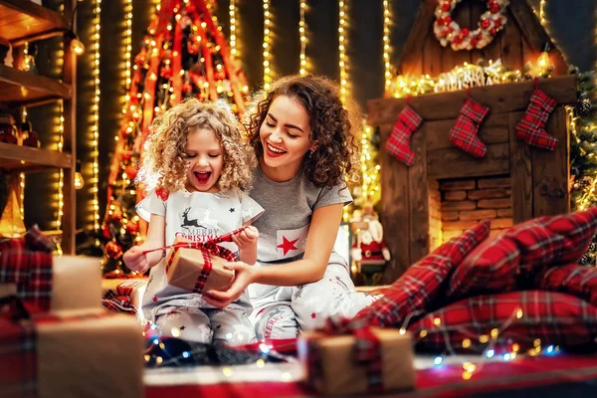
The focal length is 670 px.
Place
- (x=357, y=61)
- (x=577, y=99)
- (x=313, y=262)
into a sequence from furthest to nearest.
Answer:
(x=357, y=61)
(x=577, y=99)
(x=313, y=262)

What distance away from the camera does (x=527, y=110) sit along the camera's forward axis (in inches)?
172

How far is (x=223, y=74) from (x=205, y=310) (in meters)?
3.21

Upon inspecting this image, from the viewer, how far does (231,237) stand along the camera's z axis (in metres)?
1.82

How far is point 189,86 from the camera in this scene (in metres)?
4.84

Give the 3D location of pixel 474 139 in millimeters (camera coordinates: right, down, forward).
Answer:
(1174, -396, 4500)

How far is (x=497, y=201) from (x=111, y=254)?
2792 millimetres

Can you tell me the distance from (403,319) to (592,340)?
40 cm

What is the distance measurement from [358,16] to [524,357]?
4.28 metres

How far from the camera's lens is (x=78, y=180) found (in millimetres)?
4555

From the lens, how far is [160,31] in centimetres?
496

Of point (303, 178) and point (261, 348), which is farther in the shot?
point (303, 178)

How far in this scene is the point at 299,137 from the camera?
7.15 ft

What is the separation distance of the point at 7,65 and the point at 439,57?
2962 millimetres

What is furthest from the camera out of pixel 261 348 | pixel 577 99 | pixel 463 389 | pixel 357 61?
pixel 357 61

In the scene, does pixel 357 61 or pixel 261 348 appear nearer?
pixel 261 348

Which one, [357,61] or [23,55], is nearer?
[23,55]

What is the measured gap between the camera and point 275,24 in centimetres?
544

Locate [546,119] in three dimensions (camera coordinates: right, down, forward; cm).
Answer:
(161, -51, 436)

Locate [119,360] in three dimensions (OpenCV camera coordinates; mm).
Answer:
(-269, 244, 1015)

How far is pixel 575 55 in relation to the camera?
15.6ft

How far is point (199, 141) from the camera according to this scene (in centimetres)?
204

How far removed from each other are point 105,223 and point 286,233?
119 inches
